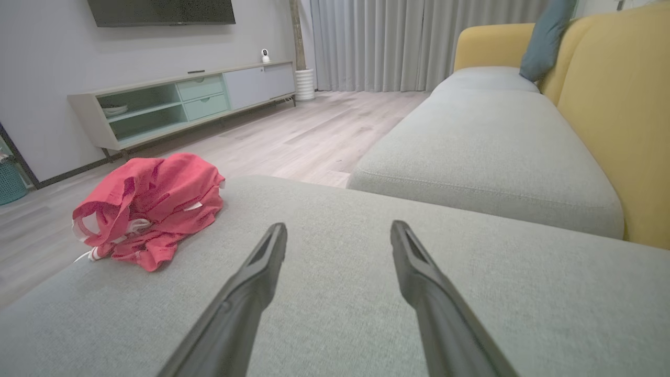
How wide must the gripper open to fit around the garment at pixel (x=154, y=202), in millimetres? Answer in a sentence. The estimated width of the garment at pixel (x=154, y=202) is 138 millimetres.
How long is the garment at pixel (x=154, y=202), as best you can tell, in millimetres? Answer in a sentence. At full length, the garment at pixel (x=154, y=202) measures close to 218 millimetres.
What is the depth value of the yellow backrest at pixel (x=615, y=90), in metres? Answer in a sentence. In camera coordinates, the yellow backrest at pixel (x=615, y=90) has a depth of 0.616 metres.
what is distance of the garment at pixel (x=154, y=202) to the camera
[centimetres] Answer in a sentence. In this image, the depth of the garment at pixel (x=154, y=202) is roughly 35.7 centimetres.
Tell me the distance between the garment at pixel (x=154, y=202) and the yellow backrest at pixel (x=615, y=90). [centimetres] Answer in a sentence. The real-world distance between the garment at pixel (x=154, y=202) and the yellow backrest at pixel (x=615, y=90) is approximately 104.8 centimetres.
